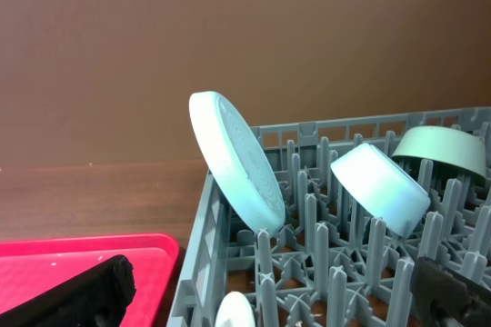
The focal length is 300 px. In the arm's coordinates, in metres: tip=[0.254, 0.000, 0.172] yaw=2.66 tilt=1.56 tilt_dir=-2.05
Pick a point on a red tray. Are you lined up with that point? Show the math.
Red tray: pixel (29, 266)
Going straight down, the gripper lands: below the picture
Error right in the picture ~ -0.320 m
Error up in the picture ~ 0.203 m
Picture right, in the arm's axes = (cos(yaw), sin(yaw)) = (cos(2.66), sin(2.66)) = (-0.886, 0.463)
Picture up, in the arm's axes = (-sin(yaw), cos(yaw)) = (-0.463, -0.886)
Move = error right * picture right + error up * picture up = -0.320 * (-0.886, 0.463) + 0.203 * (-0.463, -0.886) = (0.190, -0.328) m
Target = tip + move = (0.254, 0.000) + (0.190, -0.328) = (0.444, -0.328) m
Distance to move = sqrt(0.190**2 + (-0.328)**2) = 0.379 m
Lined up (within 0.02 m)? 0.379 >= 0.02, so no
